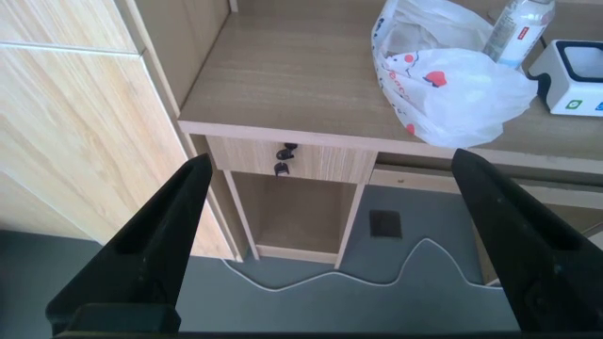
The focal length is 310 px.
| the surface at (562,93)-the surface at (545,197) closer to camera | The surface at (562,93) |
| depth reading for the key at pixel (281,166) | 533 mm |
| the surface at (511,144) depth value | 470 mm |
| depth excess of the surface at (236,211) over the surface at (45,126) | 303 mm |
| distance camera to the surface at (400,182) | 582 mm |
